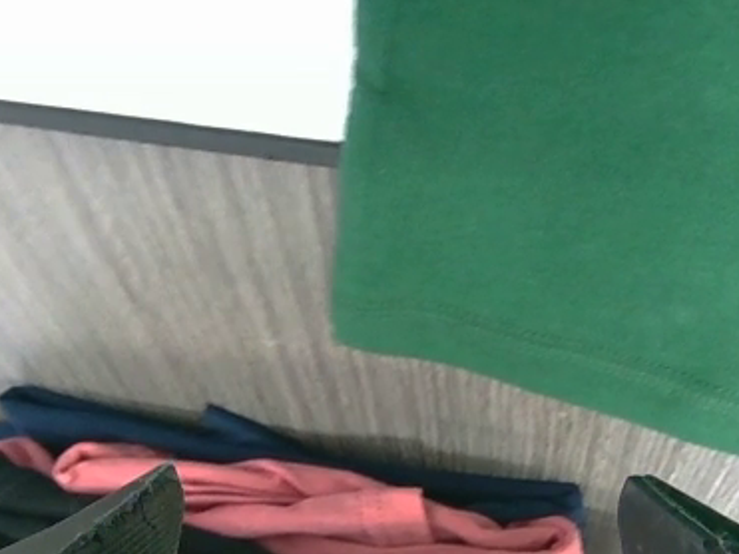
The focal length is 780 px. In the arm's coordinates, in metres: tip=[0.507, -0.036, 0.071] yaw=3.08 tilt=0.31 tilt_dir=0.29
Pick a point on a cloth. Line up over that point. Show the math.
Cloth: at (700, 170)
Going straight down, the gripper lands at: (474, 286)
Error right in the picture ≈ 0.037 m
Error up in the picture ≈ 0.042 m
Picture right, in the arm's axes = (cos(yaw), sin(yaw)) = (cos(3.08), sin(3.08)) = (-0.998, 0.062)
Picture up, in the arm's axes = (-sin(yaw), cos(yaw)) = (-0.062, -0.998)
Move = error right · picture right + error up · picture up = 0.037 · (-0.998, 0.062) + 0.042 · (-0.062, -0.998) = (-0.040, -0.040) m
Target = tip + move = (0.507, -0.036) + (-0.040, -0.040) = (0.467, -0.076) m
Distance to move = √((-0.040)² + (-0.040)²) = 0.057 m
Lined up before the move (within 0.02 m)? 0.057 ≥ 0.02, so no
